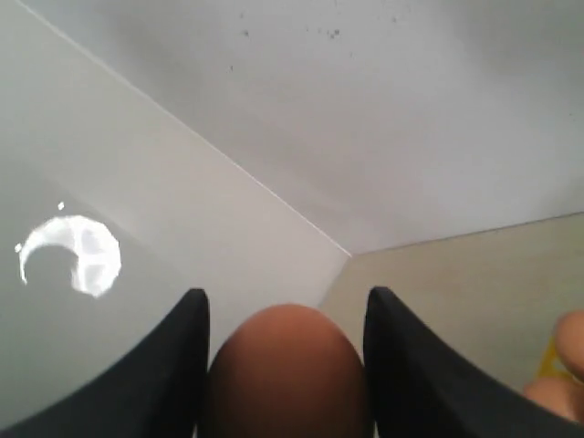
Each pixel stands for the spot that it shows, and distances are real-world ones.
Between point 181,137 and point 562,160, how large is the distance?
26.52 inches

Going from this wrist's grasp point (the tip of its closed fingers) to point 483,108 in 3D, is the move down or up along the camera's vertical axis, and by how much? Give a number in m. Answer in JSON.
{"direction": "up", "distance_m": 0.123}

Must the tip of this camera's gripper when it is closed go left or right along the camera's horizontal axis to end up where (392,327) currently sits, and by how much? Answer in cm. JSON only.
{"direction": "right", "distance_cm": 2.2}

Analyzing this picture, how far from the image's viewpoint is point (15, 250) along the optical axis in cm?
76.8

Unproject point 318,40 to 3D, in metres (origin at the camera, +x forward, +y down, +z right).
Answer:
(0.500, -0.177, 0.031)

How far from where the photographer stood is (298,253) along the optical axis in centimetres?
96.1

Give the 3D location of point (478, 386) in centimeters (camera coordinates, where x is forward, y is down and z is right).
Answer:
(7.5, 3.1, 3.1)

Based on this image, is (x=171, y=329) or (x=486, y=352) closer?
(x=171, y=329)

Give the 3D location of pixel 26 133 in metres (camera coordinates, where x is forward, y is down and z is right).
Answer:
(0.800, -0.118, -0.466)

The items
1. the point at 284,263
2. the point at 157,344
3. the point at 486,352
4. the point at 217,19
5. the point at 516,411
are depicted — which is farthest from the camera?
the point at 284,263

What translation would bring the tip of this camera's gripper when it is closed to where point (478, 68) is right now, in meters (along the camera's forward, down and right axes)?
(0.293, -0.152, 0.172)

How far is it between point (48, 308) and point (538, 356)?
73.5 centimetres

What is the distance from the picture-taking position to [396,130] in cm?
55.2

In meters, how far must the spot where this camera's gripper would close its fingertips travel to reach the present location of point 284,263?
0.83

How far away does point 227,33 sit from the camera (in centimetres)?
58.9

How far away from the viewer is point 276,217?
0.95 m

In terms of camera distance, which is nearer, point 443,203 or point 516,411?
point 516,411

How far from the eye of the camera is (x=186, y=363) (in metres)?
0.09

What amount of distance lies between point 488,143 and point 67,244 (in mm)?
695

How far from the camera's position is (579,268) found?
1.390 ft

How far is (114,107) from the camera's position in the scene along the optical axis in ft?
2.83

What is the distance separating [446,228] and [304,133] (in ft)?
0.84

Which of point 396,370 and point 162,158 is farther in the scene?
point 162,158

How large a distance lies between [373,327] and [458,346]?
0.43 metres

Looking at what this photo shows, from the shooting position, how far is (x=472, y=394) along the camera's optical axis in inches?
2.85

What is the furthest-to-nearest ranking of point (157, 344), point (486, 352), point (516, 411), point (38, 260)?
point (38, 260)
point (486, 352)
point (157, 344)
point (516, 411)

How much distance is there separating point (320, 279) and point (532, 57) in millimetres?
679
